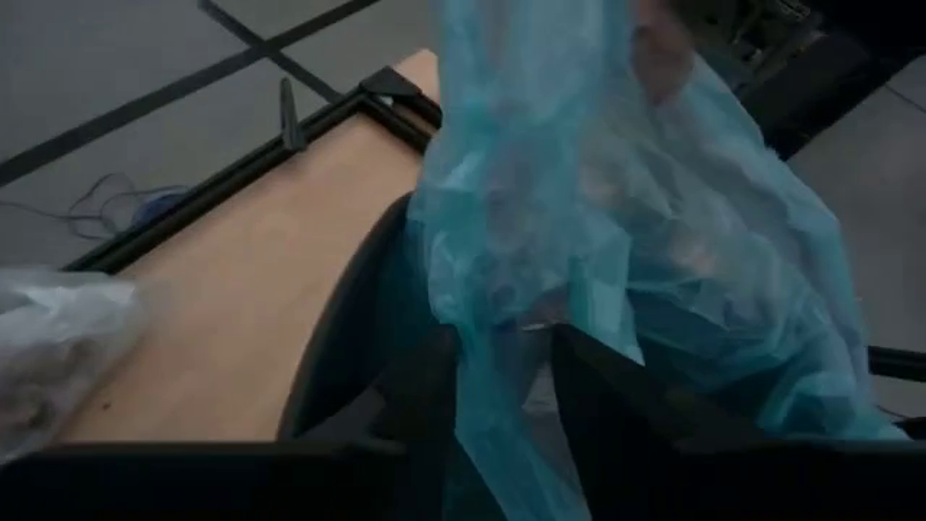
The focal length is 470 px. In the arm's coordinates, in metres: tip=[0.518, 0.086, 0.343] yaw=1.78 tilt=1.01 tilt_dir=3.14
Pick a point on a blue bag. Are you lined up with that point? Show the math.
Blue bag: pixel (712, 245)
Spot straight below the gripper: (509, 346)
Offset right in the image ≈ 0.053 m
Offset up in the image ≈ 0.030 m
Image right, in the arm's axes = (cos(yaw), sin(yaw)) = (cos(1.78), sin(1.78)) = (-0.208, 0.978)
Image up, in the arm's axes = (-sin(yaw), cos(yaw)) = (-0.978, -0.208)
Move = offset right · image right + offset up · image up = 0.053 · (-0.208, 0.978) + 0.030 · (-0.978, -0.208) = (-0.040, 0.046) m
New position = tip + move = (0.518, 0.086) + (-0.040, 0.046) = (0.478, 0.132) m
Length of the move = √((-0.040)² + 0.046²) = 0.061 m
Lined up (within 0.02 m)? 0.061 ≥ 0.02, so no
